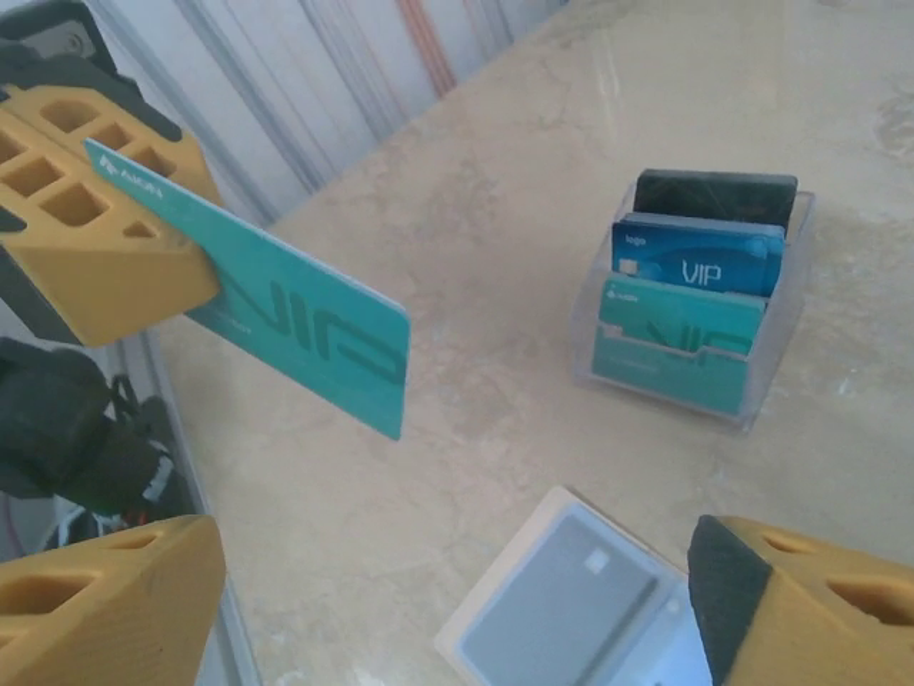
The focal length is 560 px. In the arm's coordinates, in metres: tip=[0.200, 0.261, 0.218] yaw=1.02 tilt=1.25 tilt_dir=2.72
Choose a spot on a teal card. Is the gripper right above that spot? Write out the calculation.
Teal card: at (307, 336)
Spot straight below the gripper: below the image
Offset right in the image ≈ -0.033 m
Offset up in the image ≈ 0.049 m
Image right, in the arm's axes = (cos(yaw), sin(yaw)) = (cos(1.02), sin(1.02)) = (0.523, 0.852)
Image up, in the arm's axes = (-sin(yaw), cos(yaw)) = (-0.852, 0.523)
Move = offset right * image right + offset up * image up = -0.033 * (0.523, 0.852) + 0.049 * (-0.852, 0.523) = (-0.059, -0.002) m
Goal = tip + move = (0.200, 0.261) + (-0.059, -0.002) = (0.141, 0.259) m
Length of the move = sqrt((-0.059)^2 + (-0.002)^2) = 0.059 m
Lined up (within 0.02 m)? 0.059 >= 0.02, so no
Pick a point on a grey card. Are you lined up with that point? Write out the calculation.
Grey card: at (564, 608)
Spot straight below the gripper: below the image
Offset right in the image ≈ -0.025 m
Offset up in the image ≈ 0.053 m
Image right, in the arm's axes = (cos(yaw), sin(yaw)) = (cos(1.02), sin(1.02)) = (0.523, 0.852)
Image up, in the arm's axes = (-sin(yaw), cos(yaw)) = (-0.852, 0.523)
Move = offset right * image right + offset up * image up = -0.025 * (0.523, 0.852) + 0.053 * (-0.852, 0.523) = (-0.058, 0.006) m
Goal = tip + move = (0.200, 0.261) + (-0.058, 0.006) = (0.142, 0.267) m
Length of the move = sqrt((-0.058)^2 + 0.006^2) = 0.058 m
Lined up (within 0.02 m)? 0.058 >= 0.02, so no
